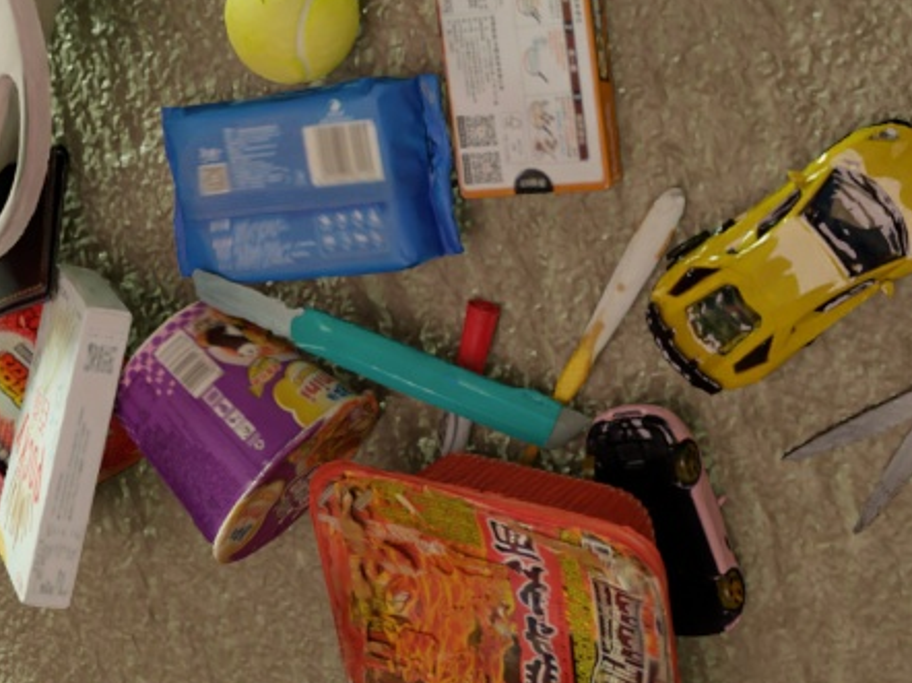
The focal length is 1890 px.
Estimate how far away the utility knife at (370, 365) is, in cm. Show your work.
Opposite edges: (193, 288), (582, 432)
Real span across the line of sight ≈ 20.1 cm
Apparent span = √((582 - 193)² + (432 - 288)²) = 415 px
Depth = focal length × real span / apparent span = 1890 × 20.1 / 415 = 91.5 cm
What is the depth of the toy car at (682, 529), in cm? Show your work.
Opposite edges: (616, 406), (734, 623)
Real span across the line of sight ≈ 11.7 cm
Apparent span = √((734 - 616)² + (623 - 406)²) = 247 px
Depth = focal length × real span / apparent span = 1890 × 11.7 / 247 = 89.5 cm
